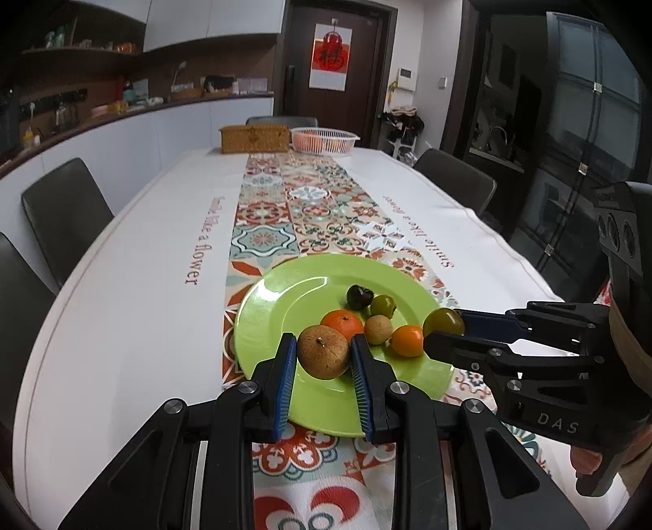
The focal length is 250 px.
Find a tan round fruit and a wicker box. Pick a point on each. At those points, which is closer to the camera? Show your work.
Tan round fruit: pixel (322, 348), depth ≈ 10.8 cm
Wicker box: pixel (238, 138), depth ≈ 77.0 cm
Compare the depths: 10.8 < 77.0
Closer to the camera: tan round fruit
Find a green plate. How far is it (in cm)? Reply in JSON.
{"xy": [293, 297], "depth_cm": 27.1}
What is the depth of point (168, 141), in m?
1.374
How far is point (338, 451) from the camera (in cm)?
16.0
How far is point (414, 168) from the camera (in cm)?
83.7
